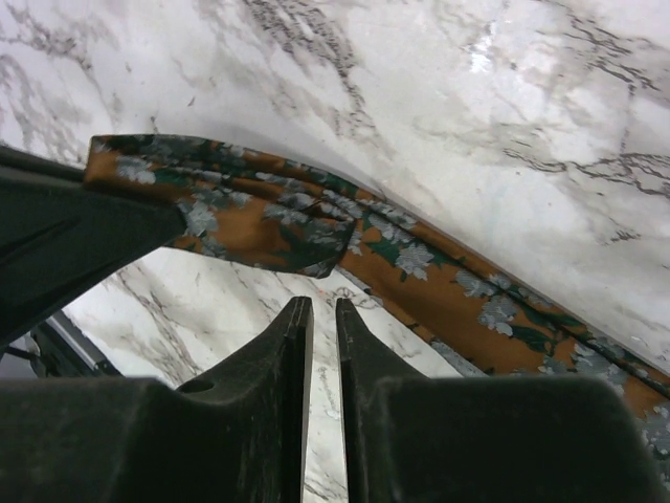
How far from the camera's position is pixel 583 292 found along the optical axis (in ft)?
0.478

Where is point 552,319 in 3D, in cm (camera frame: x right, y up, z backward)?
(7.7, -2.3, -14.6)

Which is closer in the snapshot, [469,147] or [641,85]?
[641,85]

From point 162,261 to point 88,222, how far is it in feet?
0.443

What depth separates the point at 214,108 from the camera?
0.698 ft

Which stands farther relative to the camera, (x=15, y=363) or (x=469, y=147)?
(x=15, y=363)

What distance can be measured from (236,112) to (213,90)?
1.9 centimetres

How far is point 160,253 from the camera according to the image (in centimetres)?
26.9

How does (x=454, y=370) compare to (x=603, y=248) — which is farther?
(x=454, y=370)

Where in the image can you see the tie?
(419, 261)

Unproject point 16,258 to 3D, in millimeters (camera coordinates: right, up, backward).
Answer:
(-105, -1, -132)

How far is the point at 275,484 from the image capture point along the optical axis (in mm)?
75

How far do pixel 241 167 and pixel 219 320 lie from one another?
0.123 m

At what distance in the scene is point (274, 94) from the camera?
191 mm

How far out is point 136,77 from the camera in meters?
0.237

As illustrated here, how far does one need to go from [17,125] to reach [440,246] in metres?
0.353

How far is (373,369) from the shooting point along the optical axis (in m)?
0.082

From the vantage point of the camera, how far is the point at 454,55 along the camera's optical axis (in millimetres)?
147
